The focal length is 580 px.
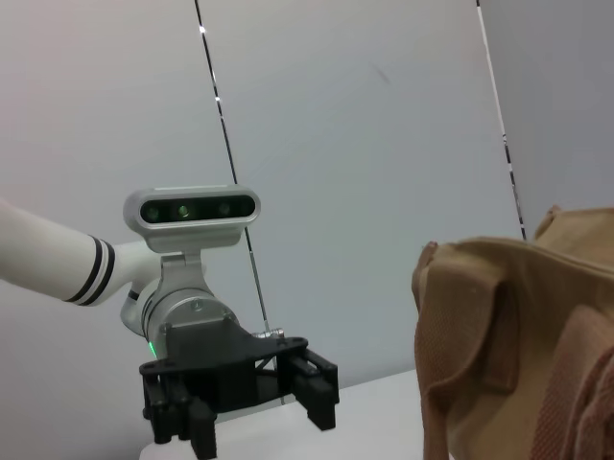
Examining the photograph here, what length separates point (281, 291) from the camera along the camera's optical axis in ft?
2.702

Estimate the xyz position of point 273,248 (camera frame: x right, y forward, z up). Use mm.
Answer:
(-56, 821, -25)

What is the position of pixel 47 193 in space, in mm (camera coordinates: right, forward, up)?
(-346, 763, 50)

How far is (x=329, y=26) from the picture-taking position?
827mm

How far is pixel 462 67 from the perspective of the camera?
86.2 cm

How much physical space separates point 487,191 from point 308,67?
0.322 metres

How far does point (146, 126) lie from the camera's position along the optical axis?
0.786m

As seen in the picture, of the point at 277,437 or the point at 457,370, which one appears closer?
the point at 457,370

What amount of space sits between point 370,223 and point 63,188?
1.378 feet

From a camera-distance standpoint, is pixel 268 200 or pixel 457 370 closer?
pixel 457 370

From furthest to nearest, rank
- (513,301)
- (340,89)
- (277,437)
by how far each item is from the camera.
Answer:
(340,89), (277,437), (513,301)

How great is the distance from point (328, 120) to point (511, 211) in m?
0.309

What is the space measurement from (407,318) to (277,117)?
1.140 ft

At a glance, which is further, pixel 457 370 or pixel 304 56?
pixel 304 56

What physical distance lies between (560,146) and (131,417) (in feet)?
2.222

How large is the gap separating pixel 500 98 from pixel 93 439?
74.7cm

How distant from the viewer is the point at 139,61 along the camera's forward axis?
78.3cm

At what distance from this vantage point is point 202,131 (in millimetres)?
800

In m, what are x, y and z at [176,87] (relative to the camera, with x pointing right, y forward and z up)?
(-0.186, 0.792, 0.195)

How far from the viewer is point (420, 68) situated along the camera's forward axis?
2.793ft

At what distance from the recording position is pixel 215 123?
803 millimetres

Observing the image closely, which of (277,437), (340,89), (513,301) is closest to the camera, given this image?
(513,301)

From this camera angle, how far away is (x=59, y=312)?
771mm
